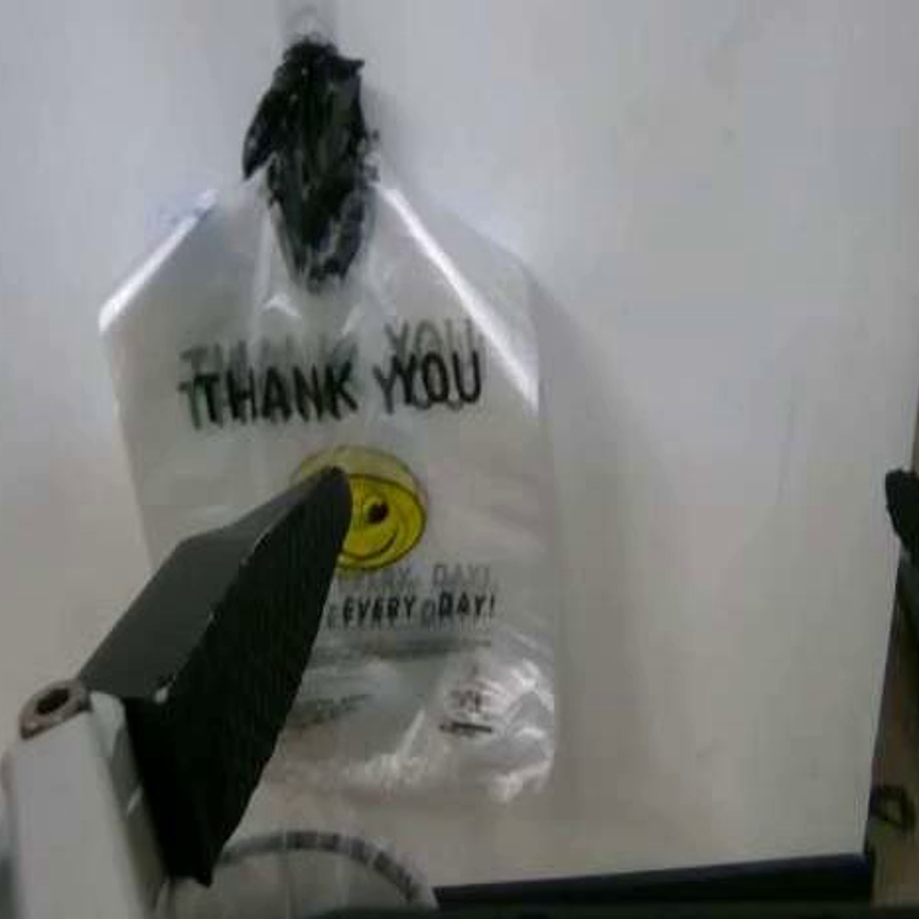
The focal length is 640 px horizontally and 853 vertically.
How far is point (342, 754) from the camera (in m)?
0.535
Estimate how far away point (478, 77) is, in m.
0.484
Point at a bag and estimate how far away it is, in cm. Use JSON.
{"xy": [302, 334], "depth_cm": 48.6}
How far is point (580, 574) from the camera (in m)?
0.581
